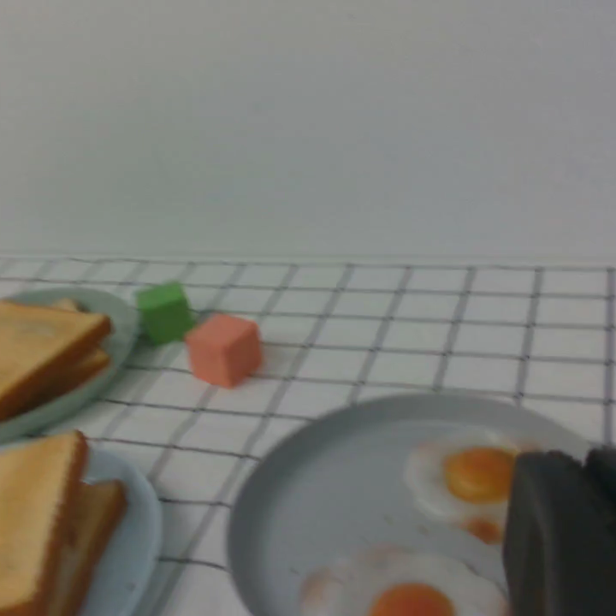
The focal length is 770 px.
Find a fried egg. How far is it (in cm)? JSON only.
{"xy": [389, 583], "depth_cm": 34.8}
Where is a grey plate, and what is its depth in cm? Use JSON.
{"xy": [325, 503], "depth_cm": 40.4}
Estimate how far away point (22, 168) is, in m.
0.71
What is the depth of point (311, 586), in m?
0.36
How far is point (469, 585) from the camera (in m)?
0.34
